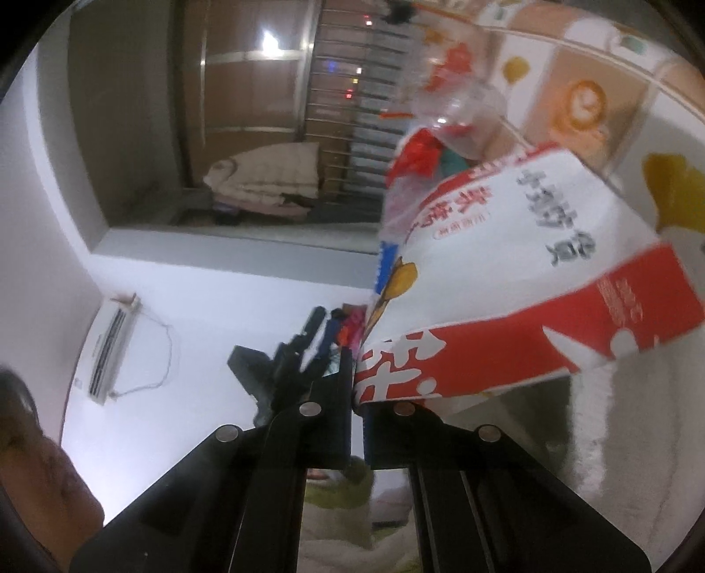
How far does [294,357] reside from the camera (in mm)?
278

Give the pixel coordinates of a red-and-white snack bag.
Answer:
(507, 309)

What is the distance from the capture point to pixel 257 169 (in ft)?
6.238

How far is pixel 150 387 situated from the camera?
1452mm

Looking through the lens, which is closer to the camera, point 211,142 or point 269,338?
point 269,338

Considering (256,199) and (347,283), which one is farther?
(256,199)

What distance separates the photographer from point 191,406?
147.8 centimetres

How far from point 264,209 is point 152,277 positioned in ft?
3.232

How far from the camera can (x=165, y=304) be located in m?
1.562

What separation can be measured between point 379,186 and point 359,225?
102.0 centimetres

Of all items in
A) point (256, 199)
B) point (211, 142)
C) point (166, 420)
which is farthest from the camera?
point (211, 142)

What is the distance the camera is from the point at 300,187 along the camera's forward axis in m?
1.923

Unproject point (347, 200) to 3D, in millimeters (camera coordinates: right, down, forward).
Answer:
(-141, -913, 2637)

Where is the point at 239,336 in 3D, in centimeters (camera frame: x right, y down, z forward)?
(-86.2, 31.6, 177.8)

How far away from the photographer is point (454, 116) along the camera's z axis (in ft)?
0.620

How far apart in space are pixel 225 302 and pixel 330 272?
0.691 metres

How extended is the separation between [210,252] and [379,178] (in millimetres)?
1728

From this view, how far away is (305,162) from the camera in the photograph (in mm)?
1909
